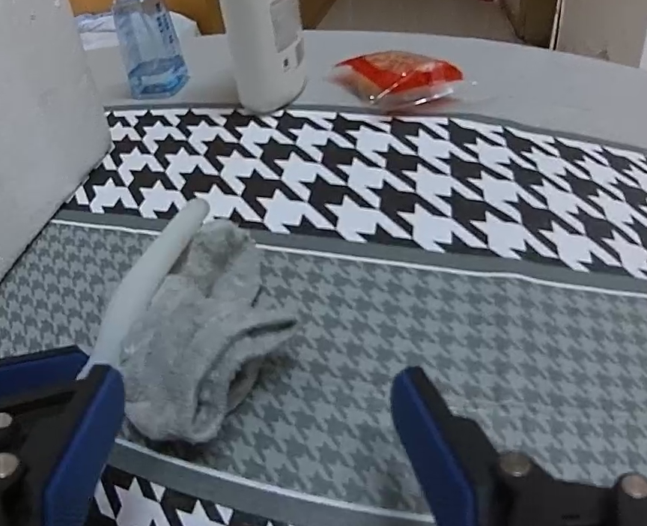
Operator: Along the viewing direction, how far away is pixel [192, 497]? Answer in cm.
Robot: 13.3
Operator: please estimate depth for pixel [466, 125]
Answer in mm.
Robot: 273
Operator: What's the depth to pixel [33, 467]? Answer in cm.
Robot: 6.8
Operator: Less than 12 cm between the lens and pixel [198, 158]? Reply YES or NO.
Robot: NO
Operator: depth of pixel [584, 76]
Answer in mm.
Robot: 328
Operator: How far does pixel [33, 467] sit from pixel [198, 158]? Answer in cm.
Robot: 22.2
